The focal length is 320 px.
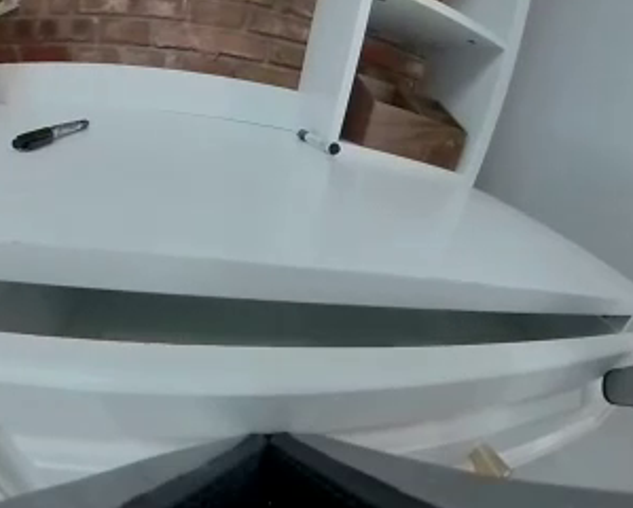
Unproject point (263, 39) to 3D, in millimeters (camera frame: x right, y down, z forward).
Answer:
(-99, -464, 617)

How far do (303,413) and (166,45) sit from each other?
732mm

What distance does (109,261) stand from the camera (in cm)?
8.8

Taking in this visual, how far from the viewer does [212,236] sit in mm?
115

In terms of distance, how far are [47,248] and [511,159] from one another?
3.311ft

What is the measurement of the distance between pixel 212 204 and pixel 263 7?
0.667m

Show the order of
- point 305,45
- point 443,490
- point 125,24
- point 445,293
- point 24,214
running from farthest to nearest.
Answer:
point 305,45, point 125,24, point 445,293, point 24,214, point 443,490

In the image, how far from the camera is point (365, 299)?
0.124m

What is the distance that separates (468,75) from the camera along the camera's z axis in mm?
550

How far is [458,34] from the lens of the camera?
0.486 metres

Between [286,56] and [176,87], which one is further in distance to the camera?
[286,56]

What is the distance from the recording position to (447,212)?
0.272 metres

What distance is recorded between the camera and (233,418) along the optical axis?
0.100 meters

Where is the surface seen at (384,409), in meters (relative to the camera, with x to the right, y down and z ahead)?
(0.029, 0.062, 0.122)

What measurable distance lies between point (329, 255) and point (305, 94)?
1.776 ft

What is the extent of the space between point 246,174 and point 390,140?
350 mm

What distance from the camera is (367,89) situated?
48.0 cm

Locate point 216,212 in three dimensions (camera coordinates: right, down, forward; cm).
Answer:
(-4.3, -1.9, 13.6)

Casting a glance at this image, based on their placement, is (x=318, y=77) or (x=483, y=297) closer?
(x=483, y=297)

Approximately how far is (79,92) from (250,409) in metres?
0.674

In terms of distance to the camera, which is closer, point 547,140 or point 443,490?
point 443,490

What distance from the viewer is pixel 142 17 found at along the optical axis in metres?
0.514

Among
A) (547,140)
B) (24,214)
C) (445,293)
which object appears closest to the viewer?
(24,214)
